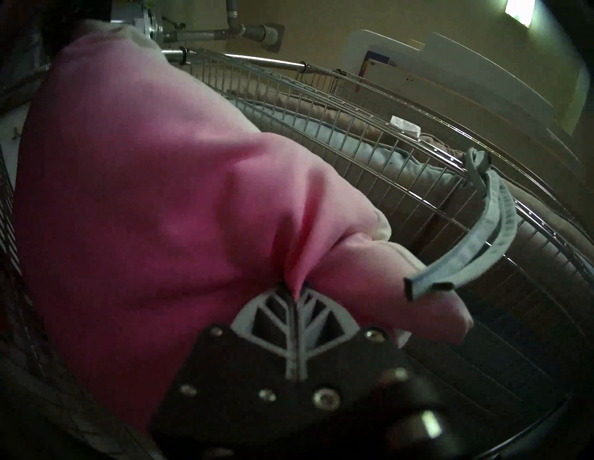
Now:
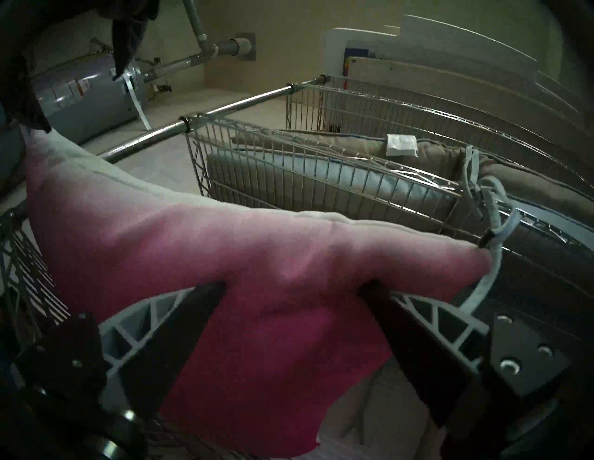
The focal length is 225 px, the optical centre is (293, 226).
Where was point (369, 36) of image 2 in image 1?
[393, 45]
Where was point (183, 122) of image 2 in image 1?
[181, 51]
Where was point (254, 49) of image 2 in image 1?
[279, 41]
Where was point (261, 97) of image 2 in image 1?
[271, 62]
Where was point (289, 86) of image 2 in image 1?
[302, 64]
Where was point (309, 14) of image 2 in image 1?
[342, 22]
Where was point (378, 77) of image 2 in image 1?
[392, 84]
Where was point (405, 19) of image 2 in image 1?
[432, 37]
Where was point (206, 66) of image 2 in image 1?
[228, 44]
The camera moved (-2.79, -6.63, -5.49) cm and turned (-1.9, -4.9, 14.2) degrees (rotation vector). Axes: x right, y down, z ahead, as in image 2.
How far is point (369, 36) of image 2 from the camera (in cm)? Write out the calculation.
Match in image 1: (393, 45)
Lens distortion: too large to triangulate
Depth by eye: about 70.6 cm
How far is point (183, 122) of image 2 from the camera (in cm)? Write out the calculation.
Match in image 1: (181, 51)
Lens distortion: too large to triangulate
Depth by eye: about 41.0 cm
